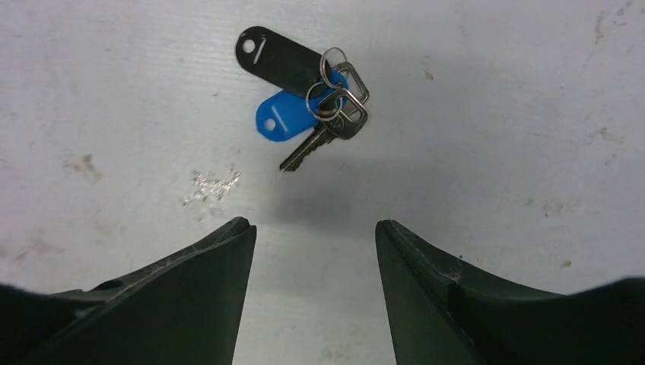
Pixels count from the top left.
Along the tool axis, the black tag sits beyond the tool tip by six centimetres.
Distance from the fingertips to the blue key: five centimetres.
